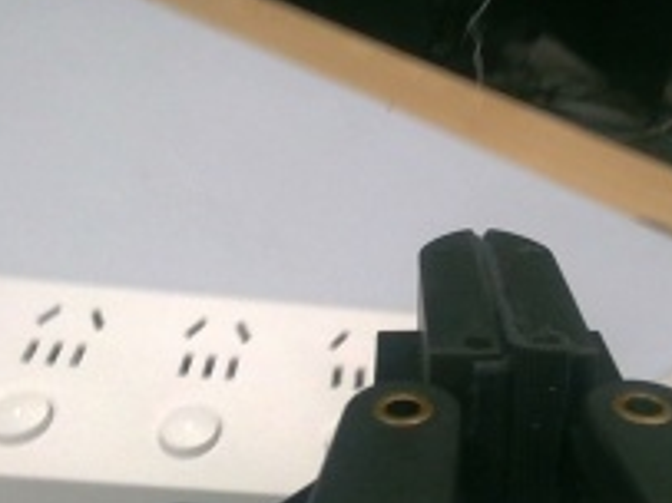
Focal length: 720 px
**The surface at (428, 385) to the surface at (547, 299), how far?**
2.0 cm.

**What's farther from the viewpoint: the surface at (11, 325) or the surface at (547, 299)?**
The surface at (11, 325).

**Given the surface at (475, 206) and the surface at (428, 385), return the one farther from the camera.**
The surface at (475, 206).

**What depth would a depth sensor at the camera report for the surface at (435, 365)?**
7.6 cm.

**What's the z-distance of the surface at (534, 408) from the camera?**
7.5 cm.

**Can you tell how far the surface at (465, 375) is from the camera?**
7.6 cm.

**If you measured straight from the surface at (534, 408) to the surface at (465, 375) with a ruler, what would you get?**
0.8 cm.

